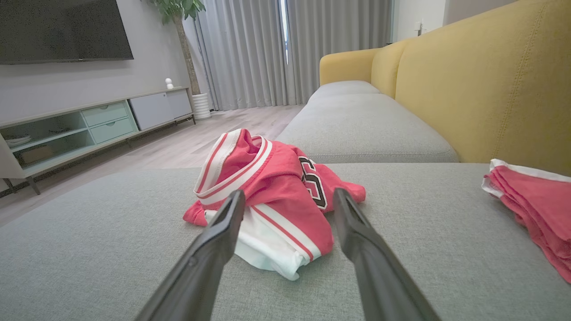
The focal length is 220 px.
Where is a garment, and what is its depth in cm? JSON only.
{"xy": [272, 195], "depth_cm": 22.5}
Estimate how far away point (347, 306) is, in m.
0.186
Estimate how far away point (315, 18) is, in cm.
309.1
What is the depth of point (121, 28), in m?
2.236
